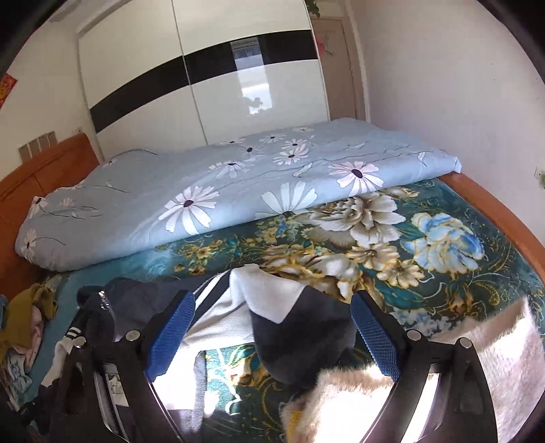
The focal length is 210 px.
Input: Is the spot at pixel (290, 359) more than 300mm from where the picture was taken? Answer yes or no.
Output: no
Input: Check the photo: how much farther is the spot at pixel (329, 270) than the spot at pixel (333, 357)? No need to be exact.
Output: Approximately 161mm.
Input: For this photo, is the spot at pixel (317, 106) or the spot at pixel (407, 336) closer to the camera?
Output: That's the spot at pixel (407, 336).
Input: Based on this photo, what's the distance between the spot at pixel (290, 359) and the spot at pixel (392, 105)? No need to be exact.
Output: I get 2909mm.
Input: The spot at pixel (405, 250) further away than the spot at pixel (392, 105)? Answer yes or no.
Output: no
